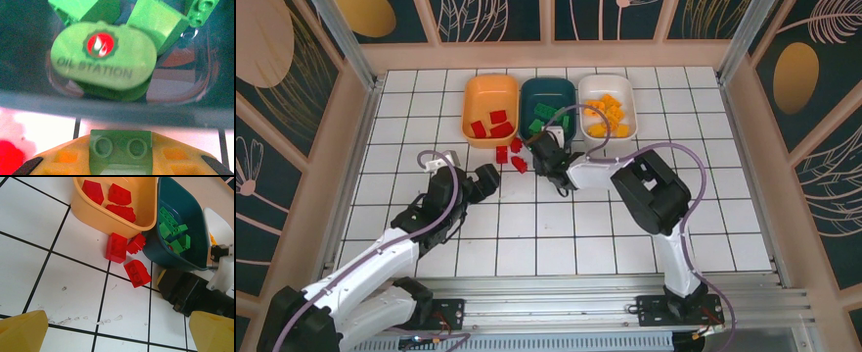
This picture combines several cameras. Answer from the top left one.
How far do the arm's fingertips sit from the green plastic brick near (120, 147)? 24 millimeters
